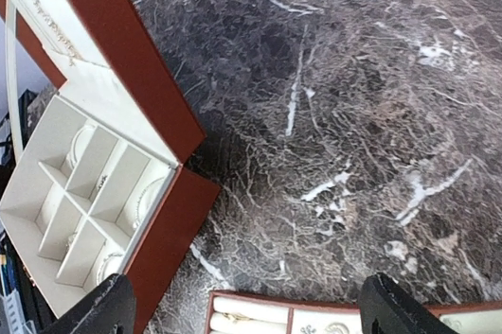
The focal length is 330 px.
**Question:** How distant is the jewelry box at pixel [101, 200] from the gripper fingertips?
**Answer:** Approximately 22.3 cm

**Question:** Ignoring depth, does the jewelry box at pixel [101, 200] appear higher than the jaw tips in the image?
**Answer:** Yes

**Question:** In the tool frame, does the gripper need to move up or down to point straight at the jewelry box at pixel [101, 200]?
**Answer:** Down

